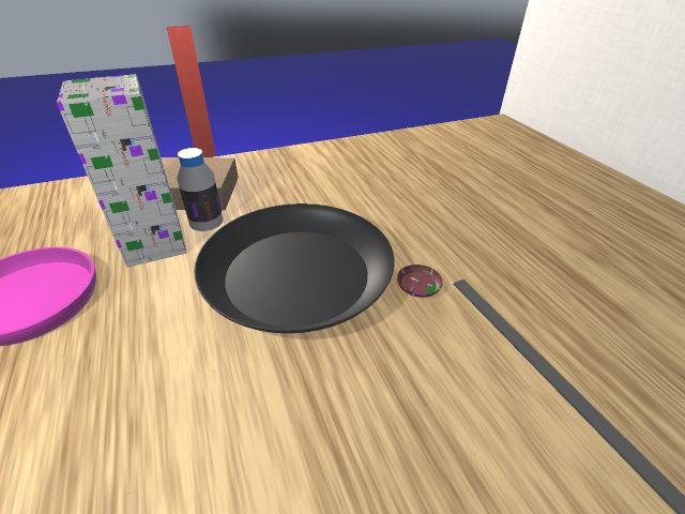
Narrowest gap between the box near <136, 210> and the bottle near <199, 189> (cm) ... 1.2
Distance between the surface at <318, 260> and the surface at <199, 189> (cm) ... 18.3
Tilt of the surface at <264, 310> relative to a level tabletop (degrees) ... 0
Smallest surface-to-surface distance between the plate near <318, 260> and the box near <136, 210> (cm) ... 3.8
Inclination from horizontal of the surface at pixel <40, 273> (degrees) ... 0
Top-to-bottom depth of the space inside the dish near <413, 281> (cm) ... 0.8
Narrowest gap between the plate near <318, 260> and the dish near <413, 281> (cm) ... 1.5
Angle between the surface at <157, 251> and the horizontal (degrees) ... 90
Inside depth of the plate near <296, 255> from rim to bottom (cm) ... 2.8
